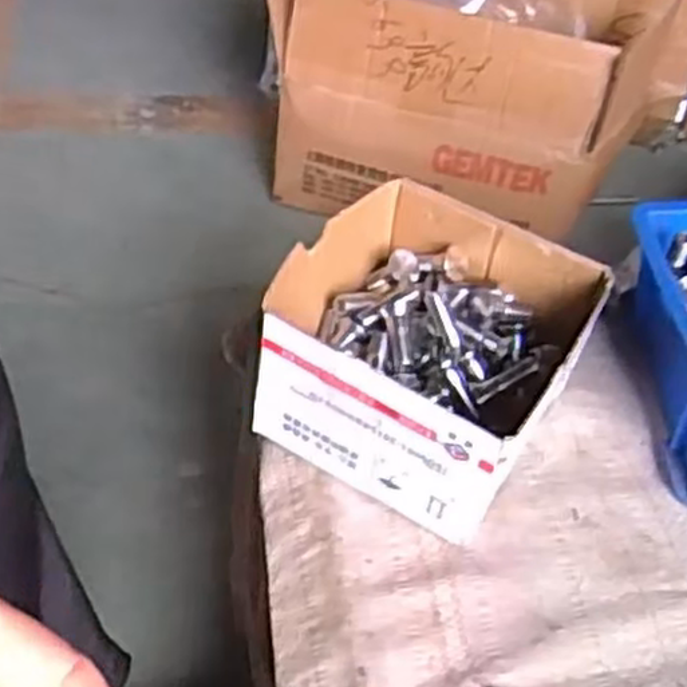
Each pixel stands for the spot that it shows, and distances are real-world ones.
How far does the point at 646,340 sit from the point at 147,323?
0.559 m

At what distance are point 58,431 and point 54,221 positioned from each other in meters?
0.330

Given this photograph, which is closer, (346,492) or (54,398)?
(346,492)

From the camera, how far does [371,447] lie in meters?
0.461

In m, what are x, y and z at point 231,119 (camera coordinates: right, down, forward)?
(-0.154, -0.305, 1.338)

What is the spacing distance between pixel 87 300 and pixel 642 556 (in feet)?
2.283

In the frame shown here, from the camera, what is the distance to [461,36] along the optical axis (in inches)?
39.92

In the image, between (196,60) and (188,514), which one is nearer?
(188,514)

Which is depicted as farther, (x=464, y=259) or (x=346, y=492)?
(x=464, y=259)

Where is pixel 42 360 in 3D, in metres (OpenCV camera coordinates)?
(-0.290, 0.017, 0.932)

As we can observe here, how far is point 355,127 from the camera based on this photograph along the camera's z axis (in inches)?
43.14

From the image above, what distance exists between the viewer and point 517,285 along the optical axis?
53.5 centimetres

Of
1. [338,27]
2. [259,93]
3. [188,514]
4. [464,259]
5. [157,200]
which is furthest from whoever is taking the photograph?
[259,93]

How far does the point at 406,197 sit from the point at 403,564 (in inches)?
8.22

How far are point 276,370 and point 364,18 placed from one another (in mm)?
666

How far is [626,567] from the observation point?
1.550ft

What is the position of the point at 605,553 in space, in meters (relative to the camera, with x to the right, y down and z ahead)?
(0.131, 0.105, 0.477)

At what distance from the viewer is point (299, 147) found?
3.689 feet

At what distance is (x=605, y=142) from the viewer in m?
1.057

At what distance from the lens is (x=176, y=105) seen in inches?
53.26

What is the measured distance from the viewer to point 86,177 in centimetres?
119.6

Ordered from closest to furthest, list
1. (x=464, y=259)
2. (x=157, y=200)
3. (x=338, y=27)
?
(x=464, y=259) → (x=338, y=27) → (x=157, y=200)
